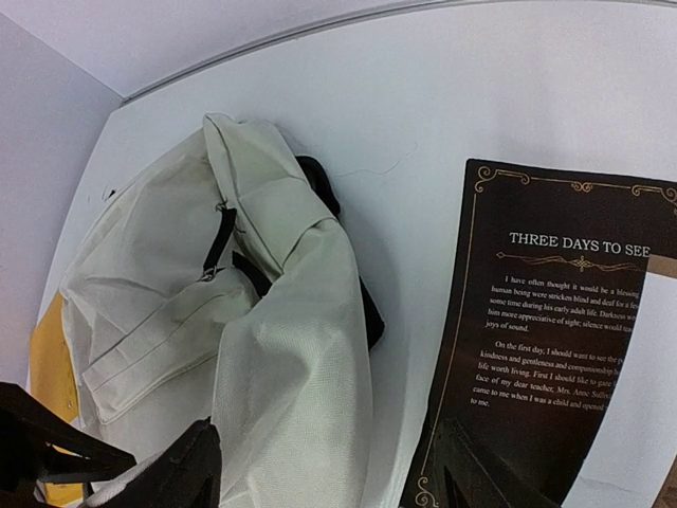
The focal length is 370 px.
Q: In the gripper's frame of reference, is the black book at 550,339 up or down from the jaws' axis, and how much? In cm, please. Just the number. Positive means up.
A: -2.5
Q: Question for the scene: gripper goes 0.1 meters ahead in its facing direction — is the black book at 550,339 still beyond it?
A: no
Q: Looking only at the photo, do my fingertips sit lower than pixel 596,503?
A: no
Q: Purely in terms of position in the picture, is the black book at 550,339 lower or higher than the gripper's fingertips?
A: higher
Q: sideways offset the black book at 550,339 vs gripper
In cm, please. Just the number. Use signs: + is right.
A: 11.3
